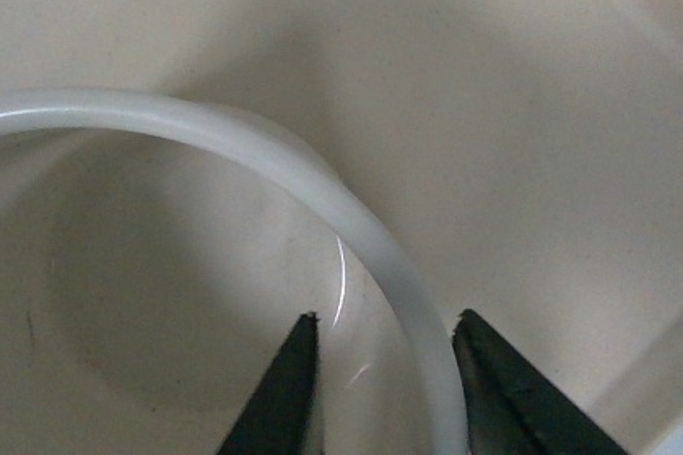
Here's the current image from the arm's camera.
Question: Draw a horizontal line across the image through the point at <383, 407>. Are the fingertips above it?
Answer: Yes

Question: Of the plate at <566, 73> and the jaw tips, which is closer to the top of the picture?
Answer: The plate at <566, 73>

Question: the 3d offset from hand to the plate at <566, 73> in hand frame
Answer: Right: 5.8 cm; up: 1.1 cm; forward: 8.0 cm

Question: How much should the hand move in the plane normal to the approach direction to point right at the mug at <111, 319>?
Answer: Left: 5.6 cm; down: 3.9 cm

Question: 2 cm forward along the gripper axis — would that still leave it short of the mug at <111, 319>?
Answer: Yes

